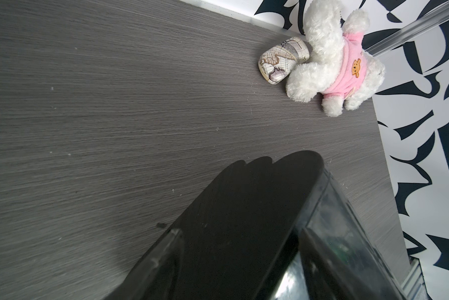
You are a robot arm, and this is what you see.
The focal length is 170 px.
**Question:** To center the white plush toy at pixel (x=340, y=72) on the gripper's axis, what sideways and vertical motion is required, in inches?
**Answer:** Go 9.2 in to the right and 2.1 in up.

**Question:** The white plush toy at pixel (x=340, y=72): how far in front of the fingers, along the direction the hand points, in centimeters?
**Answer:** Around 34.7 cm to go.

